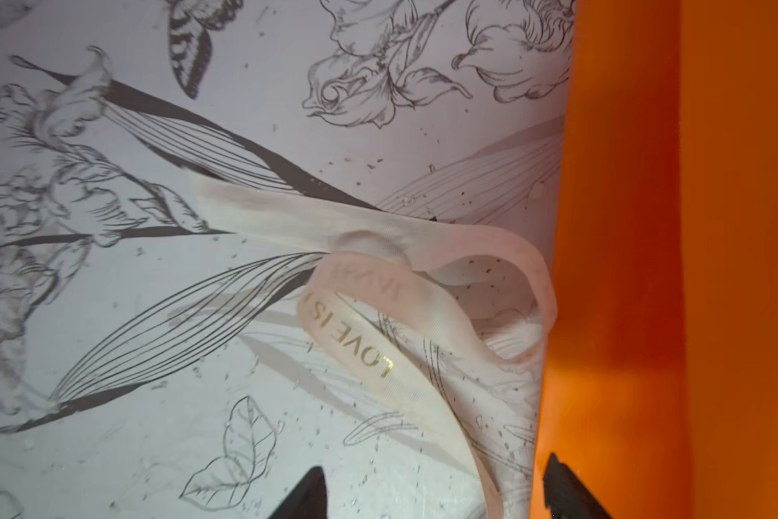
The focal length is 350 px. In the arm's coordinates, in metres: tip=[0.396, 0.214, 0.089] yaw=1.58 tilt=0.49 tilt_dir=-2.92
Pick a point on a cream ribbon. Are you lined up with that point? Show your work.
Cream ribbon: at (382, 247)
Spot straight below the gripper: (450, 398)
Gap right in the image ≈ -0.034 m
Gap up in the image ≈ 0.071 m
Image right, in the arm's axes = (cos(yaw), sin(yaw)) = (cos(1.58), sin(1.58)) = (-0.009, 1.000)
Image up, in the arm's axes = (-sin(yaw), cos(yaw)) = (-1.000, -0.009)
Move = gap right × image right + gap up × image up = -0.034 × (-0.009, 1.000) + 0.071 × (-1.000, -0.009) = (-0.071, -0.035) m
New position = tip + move = (0.396, 0.214) + (-0.071, -0.035) = (0.325, 0.179) m
Length of the move = √((-0.071)² + (-0.035)²) = 0.079 m
Lined up (within 0.02 m)? 0.079 ≥ 0.02, so no
